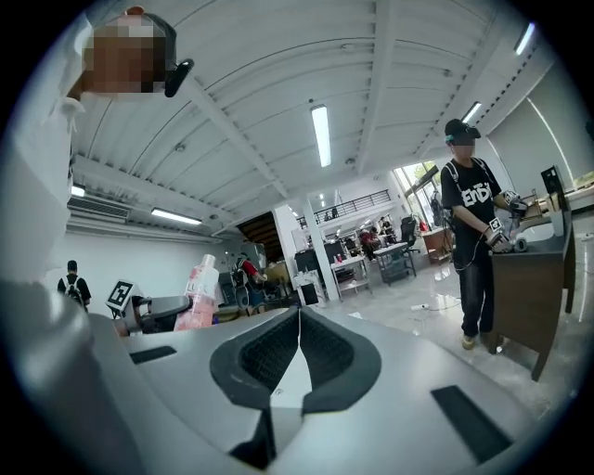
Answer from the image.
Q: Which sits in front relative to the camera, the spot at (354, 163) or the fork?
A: not in the image
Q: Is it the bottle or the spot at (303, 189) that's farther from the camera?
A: spot at (303, 189)
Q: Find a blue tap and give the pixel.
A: can't see any blue tap
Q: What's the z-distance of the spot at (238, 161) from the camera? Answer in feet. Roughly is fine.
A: 7
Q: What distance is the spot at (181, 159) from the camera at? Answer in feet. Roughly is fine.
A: 5
